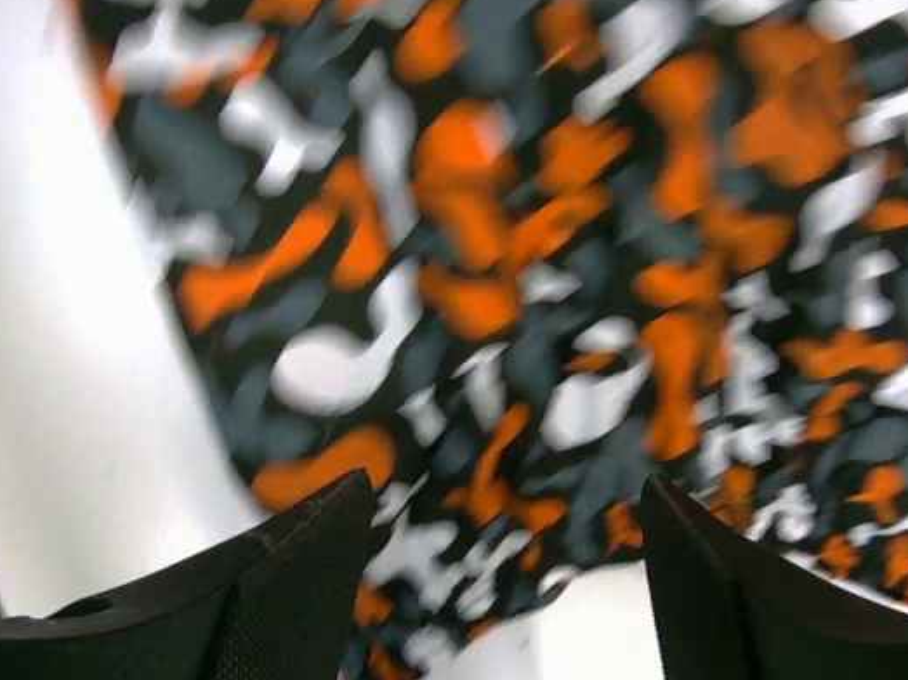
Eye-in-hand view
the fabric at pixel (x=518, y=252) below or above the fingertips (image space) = above
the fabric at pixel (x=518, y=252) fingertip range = 13.9 centimetres
